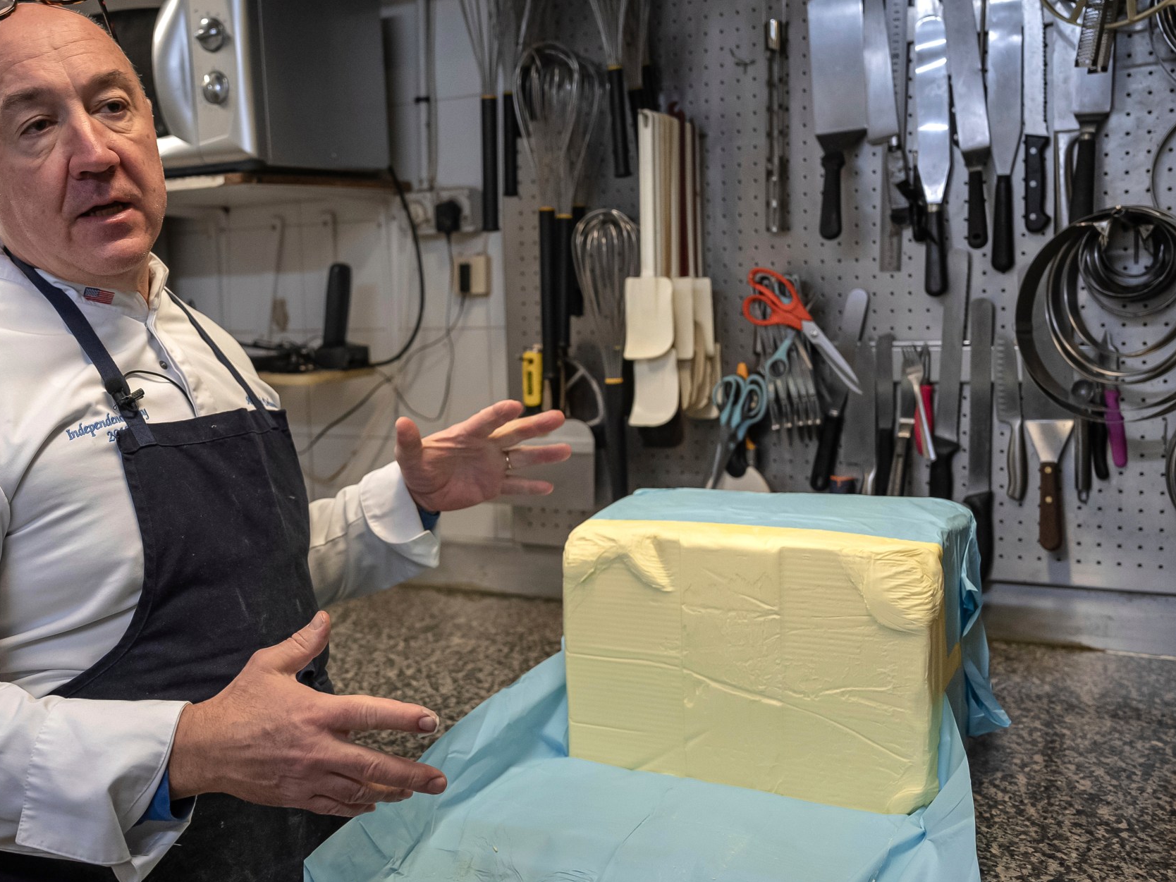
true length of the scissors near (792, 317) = 0.21 m
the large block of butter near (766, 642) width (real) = 0.34 m
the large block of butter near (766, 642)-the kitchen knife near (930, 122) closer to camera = The large block of butter
